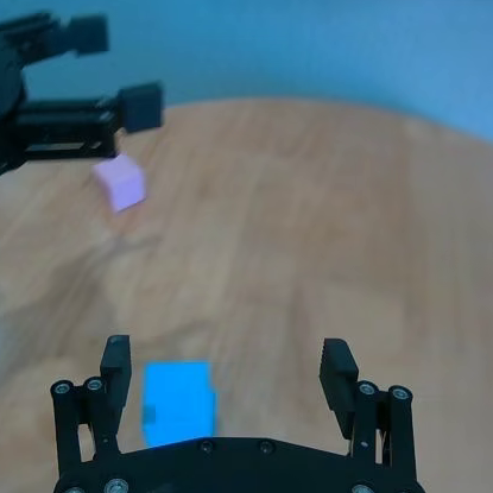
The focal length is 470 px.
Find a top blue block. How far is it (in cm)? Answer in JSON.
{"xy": [178, 403], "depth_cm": 21.5}
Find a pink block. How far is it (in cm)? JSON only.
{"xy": [121, 182], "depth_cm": 37.1}
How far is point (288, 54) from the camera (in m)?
0.57
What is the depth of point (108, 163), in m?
0.38
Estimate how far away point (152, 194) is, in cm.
40.4
